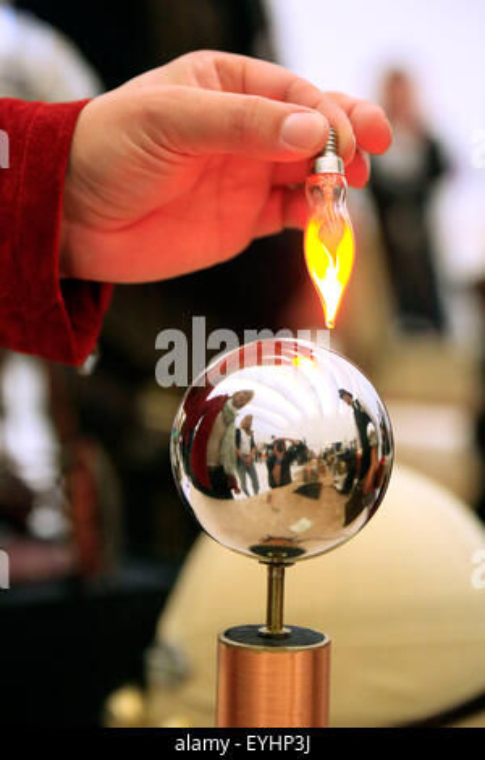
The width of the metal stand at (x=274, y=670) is 0.051 metres.
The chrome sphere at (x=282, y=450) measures 0.100 metres across.
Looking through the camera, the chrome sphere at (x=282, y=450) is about 0.630 metres away.
